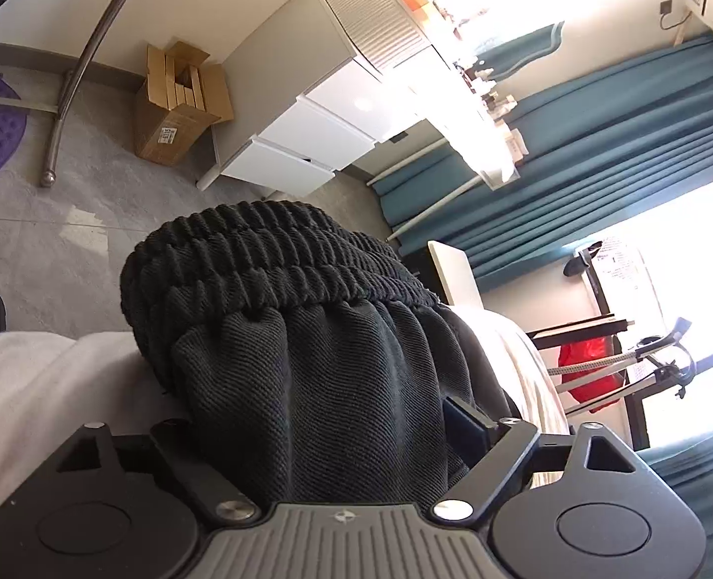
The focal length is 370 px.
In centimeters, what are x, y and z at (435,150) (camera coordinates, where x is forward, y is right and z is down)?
(186.1, 42.0, -74.4)

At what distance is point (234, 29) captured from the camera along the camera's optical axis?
88.9 centimetres

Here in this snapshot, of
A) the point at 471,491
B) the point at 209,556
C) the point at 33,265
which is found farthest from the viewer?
the point at 33,265

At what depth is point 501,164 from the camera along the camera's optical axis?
138.6 centimetres

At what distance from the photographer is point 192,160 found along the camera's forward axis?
105.9cm

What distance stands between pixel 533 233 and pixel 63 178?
184.4 centimetres

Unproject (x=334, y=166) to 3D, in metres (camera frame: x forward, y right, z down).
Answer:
(1.133, -0.067, -0.390)

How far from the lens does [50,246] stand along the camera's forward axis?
608 mm

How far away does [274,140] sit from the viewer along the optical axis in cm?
92.9

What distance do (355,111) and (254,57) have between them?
365 millimetres

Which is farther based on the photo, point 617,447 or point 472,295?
point 472,295

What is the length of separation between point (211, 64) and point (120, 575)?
129.4cm

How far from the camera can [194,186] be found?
1.027 metres

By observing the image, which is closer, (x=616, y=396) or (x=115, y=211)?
(x=115, y=211)

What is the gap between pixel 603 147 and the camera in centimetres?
145.9

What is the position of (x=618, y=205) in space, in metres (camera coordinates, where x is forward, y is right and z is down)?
(1.410, 1.241, -0.419)

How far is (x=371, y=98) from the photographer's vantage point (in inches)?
34.48

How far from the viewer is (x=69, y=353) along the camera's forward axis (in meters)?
0.143

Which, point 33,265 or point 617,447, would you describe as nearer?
point 617,447

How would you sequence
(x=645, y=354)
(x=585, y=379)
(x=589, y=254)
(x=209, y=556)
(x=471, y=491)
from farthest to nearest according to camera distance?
(x=589, y=254), (x=585, y=379), (x=645, y=354), (x=471, y=491), (x=209, y=556)

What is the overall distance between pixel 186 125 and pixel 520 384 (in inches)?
38.52

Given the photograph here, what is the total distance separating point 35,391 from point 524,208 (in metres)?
1.900

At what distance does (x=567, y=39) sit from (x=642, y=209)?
0.862 meters
